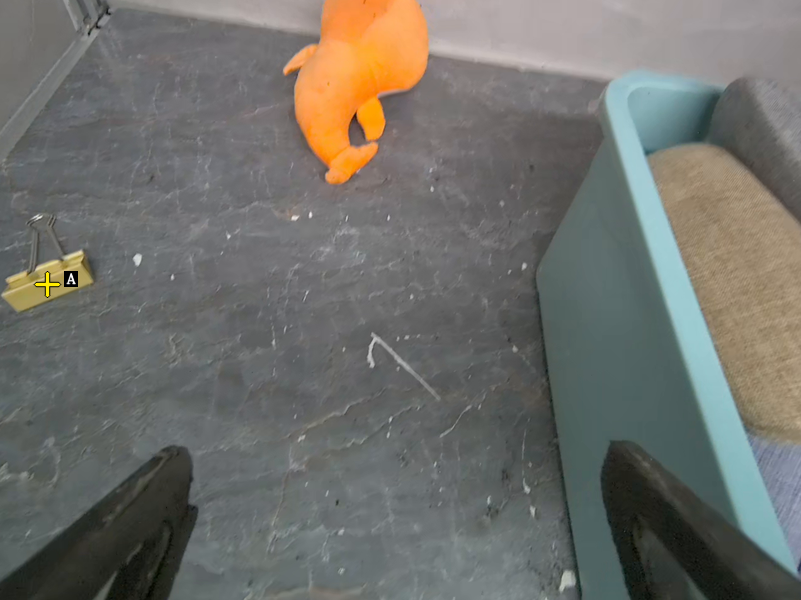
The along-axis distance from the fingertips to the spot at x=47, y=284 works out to 206 millimetres.
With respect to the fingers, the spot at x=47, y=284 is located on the left.
